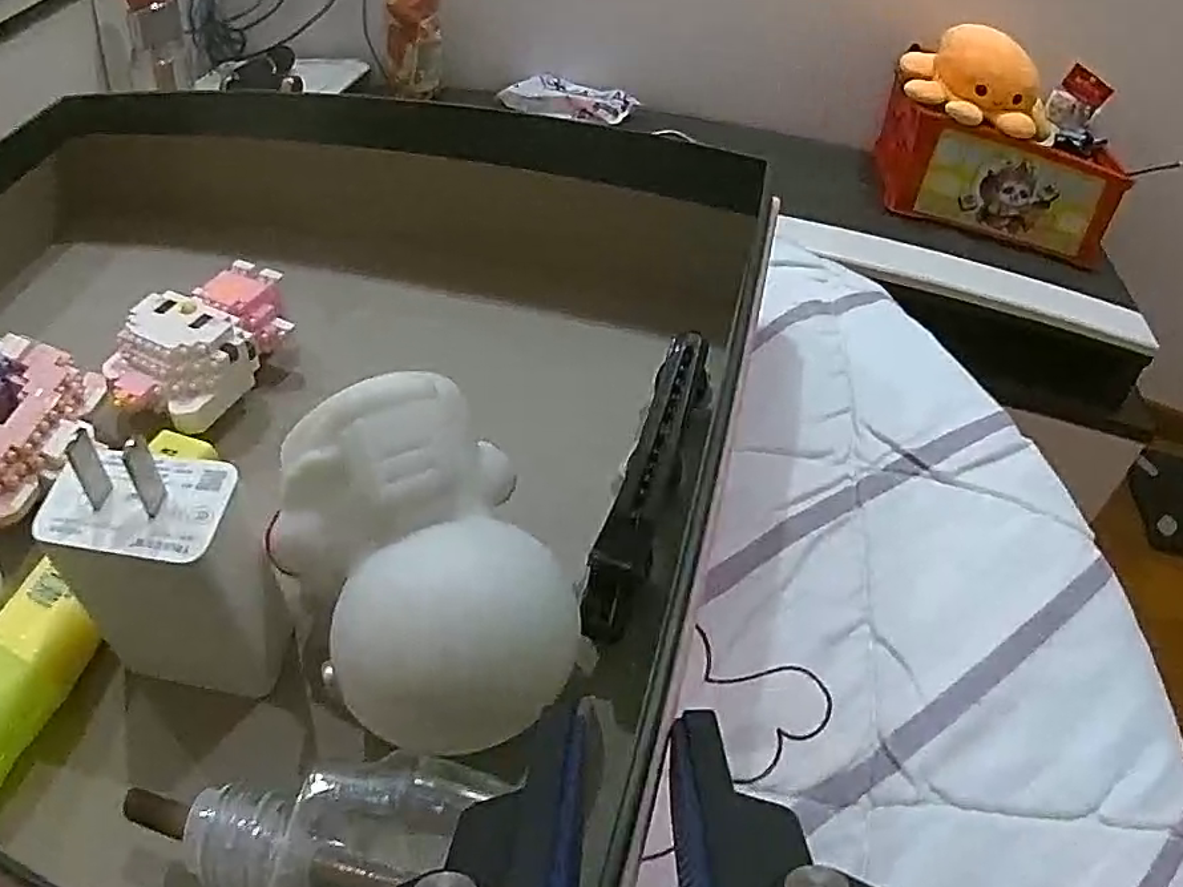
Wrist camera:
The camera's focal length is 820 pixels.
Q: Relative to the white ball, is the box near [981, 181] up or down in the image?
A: up
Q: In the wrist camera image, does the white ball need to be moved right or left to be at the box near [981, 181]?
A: right
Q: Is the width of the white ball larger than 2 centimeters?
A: Yes.
